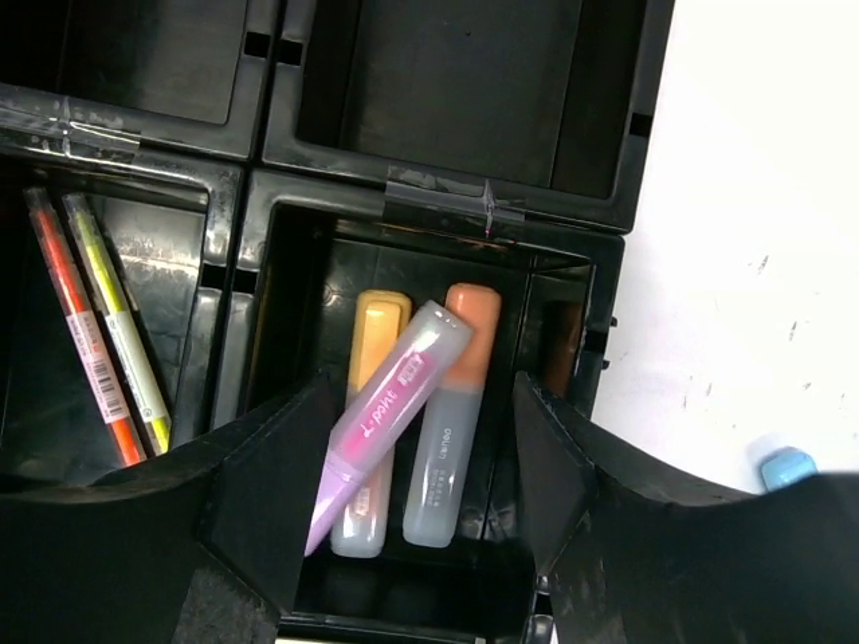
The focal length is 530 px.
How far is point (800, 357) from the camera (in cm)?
25.9
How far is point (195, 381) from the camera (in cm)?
16.0
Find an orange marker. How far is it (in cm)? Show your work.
Pixel: (457, 417)
Edges: (426, 545), (477, 285)
Size in the image = sqrt((477 - 426)^2 + (545 - 285)^2) = 265 px
Real size: about 11.7 cm
Depth = focal length * real size / size in the image = 530 * 11.7 / 265 = 23.4 cm
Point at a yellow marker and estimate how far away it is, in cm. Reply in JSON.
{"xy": [379, 315], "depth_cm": 21.6}
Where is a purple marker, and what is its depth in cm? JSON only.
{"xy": [391, 404], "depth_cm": 21.1}
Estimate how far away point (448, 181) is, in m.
0.164
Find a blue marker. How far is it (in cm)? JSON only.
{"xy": [785, 467], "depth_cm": 24.5}
